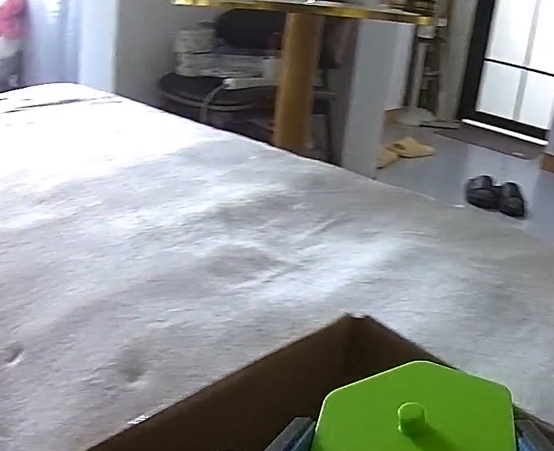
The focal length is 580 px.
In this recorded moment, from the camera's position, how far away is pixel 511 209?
6.188ft

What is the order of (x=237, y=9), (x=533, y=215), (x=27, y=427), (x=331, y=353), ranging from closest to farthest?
1. (x=331, y=353)
2. (x=27, y=427)
3. (x=237, y=9)
4. (x=533, y=215)

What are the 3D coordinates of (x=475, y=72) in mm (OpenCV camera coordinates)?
(1048, -858, 3005)

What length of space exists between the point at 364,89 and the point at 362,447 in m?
1.78

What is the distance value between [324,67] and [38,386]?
1.43 meters

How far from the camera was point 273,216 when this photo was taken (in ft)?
2.14

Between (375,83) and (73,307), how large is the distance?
156.7 centimetres

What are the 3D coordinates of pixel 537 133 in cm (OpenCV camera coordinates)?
(134.9, -51.1, 284.6)

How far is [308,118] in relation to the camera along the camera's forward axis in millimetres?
1158

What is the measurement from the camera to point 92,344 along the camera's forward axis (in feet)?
1.29

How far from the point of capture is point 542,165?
2.48m

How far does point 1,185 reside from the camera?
697 mm

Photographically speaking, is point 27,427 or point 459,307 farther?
point 459,307

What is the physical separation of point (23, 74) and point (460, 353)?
229.2cm

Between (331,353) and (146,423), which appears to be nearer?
(146,423)

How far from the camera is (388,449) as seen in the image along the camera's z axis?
0.11 metres

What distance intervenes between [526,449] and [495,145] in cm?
287.2

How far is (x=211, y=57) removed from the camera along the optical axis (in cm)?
162.3

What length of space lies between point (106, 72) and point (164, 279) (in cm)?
129.0

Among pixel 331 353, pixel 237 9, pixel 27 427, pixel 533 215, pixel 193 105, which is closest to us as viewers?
pixel 331 353

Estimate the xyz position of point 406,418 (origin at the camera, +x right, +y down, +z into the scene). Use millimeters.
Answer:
(25, 39, 111)

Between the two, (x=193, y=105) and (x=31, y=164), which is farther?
(x=193, y=105)

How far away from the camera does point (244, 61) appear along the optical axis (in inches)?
62.96
